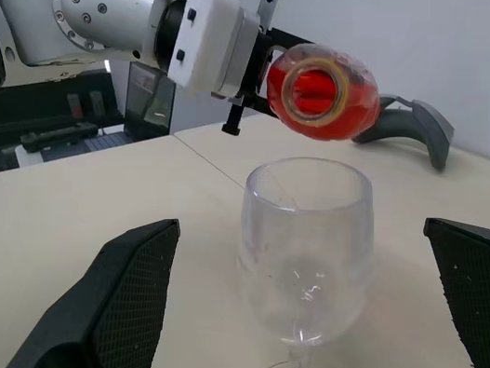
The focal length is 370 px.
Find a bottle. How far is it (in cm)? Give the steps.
Pixel: (321, 90)
Opposite edges: (269, 73), (377, 115)
Size in pixels = sqrt((377 - 269)**2 + (115 - 73)**2) = 116 px
Actual size ~ 6.7 cm
Distance = focal length * actual size / size in pixels = 370 * 6.7 / 116 = 21.4 cm
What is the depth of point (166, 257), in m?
0.093
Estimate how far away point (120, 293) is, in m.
0.065
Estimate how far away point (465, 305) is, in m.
0.083
